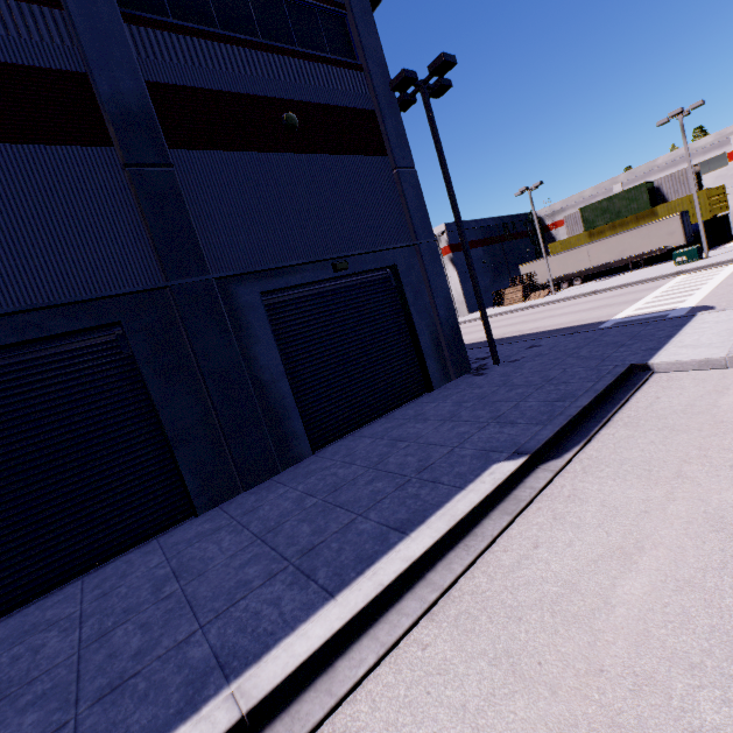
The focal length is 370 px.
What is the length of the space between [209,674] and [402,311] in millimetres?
10645

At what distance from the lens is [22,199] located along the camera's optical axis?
6.83 m

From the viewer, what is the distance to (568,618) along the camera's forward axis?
11.4 ft

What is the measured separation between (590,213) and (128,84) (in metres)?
46.5

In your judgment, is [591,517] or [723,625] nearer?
[723,625]

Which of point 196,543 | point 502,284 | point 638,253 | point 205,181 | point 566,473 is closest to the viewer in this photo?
point 566,473

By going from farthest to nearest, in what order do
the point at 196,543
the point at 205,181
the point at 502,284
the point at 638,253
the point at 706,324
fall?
1. the point at 502,284
2. the point at 638,253
3. the point at 706,324
4. the point at 205,181
5. the point at 196,543

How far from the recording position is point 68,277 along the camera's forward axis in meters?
7.13

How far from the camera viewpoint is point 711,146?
40715 millimetres

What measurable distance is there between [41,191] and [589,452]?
1093 cm

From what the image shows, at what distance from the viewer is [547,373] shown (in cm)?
1049

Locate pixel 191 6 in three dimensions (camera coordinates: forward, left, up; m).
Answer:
(9.13, 4.28, 8.82)

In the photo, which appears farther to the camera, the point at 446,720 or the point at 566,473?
the point at 566,473

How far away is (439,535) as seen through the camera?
478cm

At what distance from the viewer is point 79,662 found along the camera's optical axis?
4509mm

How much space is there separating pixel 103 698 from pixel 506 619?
4217mm

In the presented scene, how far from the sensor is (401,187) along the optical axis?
41.0 ft

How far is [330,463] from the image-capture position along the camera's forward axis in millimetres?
8704

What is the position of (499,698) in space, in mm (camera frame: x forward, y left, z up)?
(2976, -1059, -2649)

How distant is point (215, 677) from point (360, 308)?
9.47 metres

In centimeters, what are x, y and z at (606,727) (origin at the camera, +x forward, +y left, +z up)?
(259, -167, -251)

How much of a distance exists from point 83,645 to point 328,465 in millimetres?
4878
